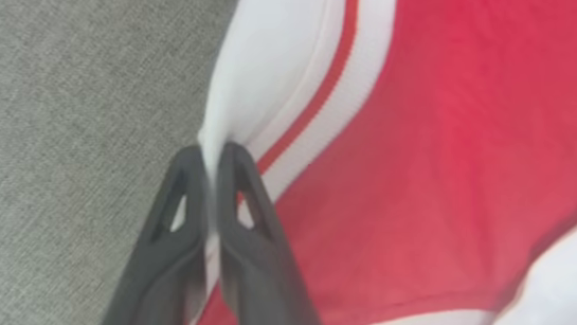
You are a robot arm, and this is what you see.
Tell me the distance from the viewpoint to the garment seen at (516, 23). Roughly is fine. Spell it out.
Answer: sixteen centimetres
Depth of the spot at (399, 147) from the viewer? Roughly is fine. Spell it out.
Answer: sixteen centimetres
distance from camera to the spot at (104, 160)? Roughly is fine. Spell it out.
Answer: seventeen centimetres
Depth of the spot at (72, 111) from the viewer? Roughly is fine. Spell it out.
Answer: sixteen centimetres
Roughly how far is the garment seen at (516, 23) from the spot at (72, 111) in the actual scene? Roughly is fine. Spell it out.
Answer: fourteen centimetres
the spot at (359, 263) further than 40 centimetres from cam
(yes/no)
Answer: no
What's the camera's distance to the spot at (47, 149)? Roughly is fine. Spell it out.
Answer: sixteen centimetres
